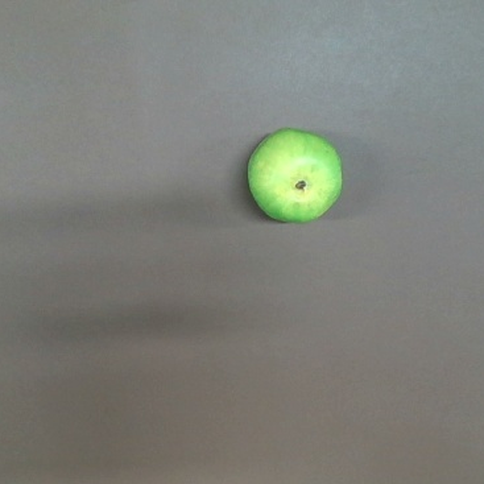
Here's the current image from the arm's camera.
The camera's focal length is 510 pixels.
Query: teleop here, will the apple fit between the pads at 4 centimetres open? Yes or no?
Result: no
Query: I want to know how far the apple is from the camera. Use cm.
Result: 39.6 centimetres or so.
